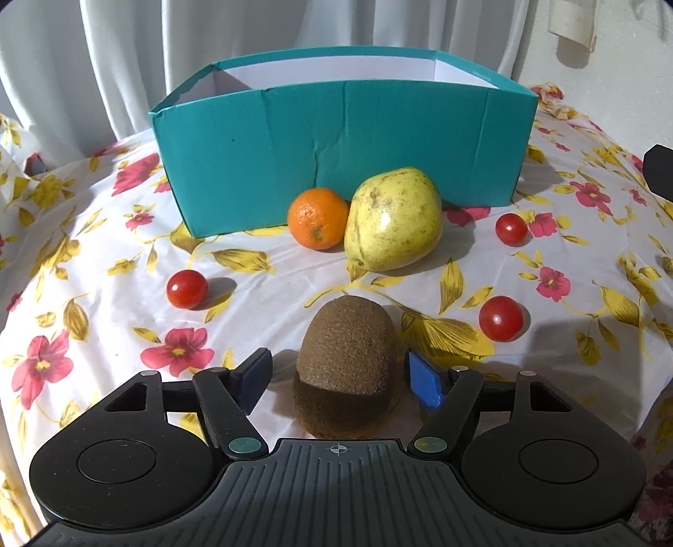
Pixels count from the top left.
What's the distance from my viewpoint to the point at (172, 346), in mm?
About 169mm.
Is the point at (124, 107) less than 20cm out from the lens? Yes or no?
No
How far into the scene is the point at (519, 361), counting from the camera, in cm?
Its depth is about 15.7cm.
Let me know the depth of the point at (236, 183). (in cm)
I'd estimate 20.4cm.
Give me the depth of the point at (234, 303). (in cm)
19.1cm from the camera.
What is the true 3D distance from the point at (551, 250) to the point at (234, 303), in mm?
Around 246mm.
